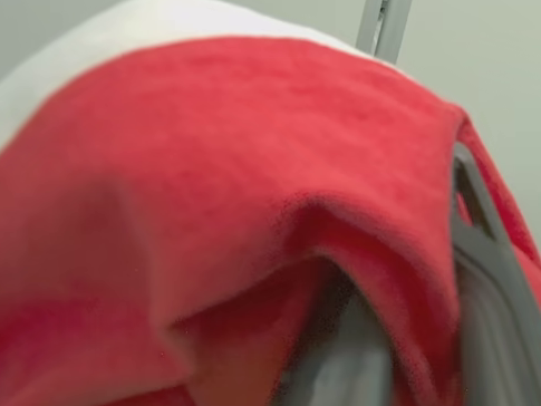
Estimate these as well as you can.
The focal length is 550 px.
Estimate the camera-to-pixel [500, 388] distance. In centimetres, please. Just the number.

5.8

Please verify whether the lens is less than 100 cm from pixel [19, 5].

Yes.

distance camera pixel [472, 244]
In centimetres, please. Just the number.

7.7

